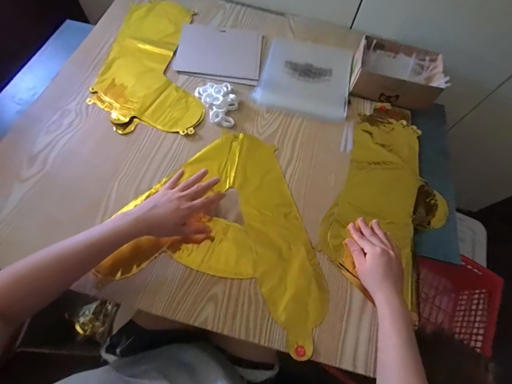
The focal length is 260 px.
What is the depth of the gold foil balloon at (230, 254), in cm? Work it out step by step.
Edge pixels: (96, 266), (312, 356)
Actual size: about 42.2 cm
Size in the image = sqrt((312 - 96)^2 + (356 - 266)^2) = 234 px
Distance = focal length * actual size / size in the image = 260 * 42.2 / 234 = 46.9 cm
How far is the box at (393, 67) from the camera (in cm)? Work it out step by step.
Edge pixels: (352, 61), (449, 84)
Actual size: about 23.3 cm
Size in the image = sqrt((449 - 352)^2 + (84 - 61)^2) = 100 px
Distance = focal length * actual size / size in the image = 260 * 23.3 / 100 = 60.6 cm
